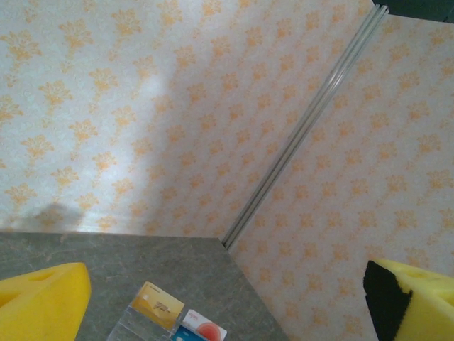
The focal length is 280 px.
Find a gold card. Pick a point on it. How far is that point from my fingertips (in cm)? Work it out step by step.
Where the fingertips would meet: pixel (227, 274), depth ≈ 9.4 cm
Gold card: pixel (153, 302), depth ≈ 56.0 cm
Ahead = object depth − fingertip depth = 56.0 − 9.4 = 46.6 cm
Right of the fingertips ≈ -14.2 cm
Down from the fingertips ≈ 23.0 cm
Distance = √(ahead² + right² + down²) = √(46.6² + (-14.2)² + 23.0²) = 53.9 cm
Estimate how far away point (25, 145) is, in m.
0.57
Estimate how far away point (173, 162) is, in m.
0.79
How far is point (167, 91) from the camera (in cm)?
66.3
